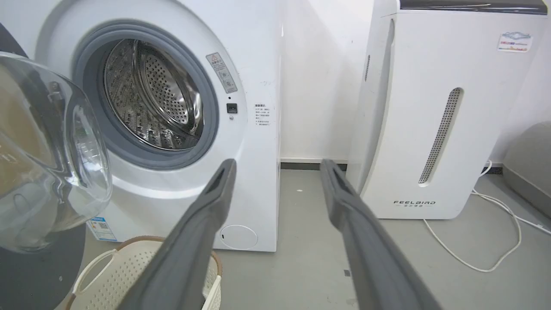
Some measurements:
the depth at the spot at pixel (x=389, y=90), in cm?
54.4cm

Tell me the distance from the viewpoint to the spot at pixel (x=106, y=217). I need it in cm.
62.2cm

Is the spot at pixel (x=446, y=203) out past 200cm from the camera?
no

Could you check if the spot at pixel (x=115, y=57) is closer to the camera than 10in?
no

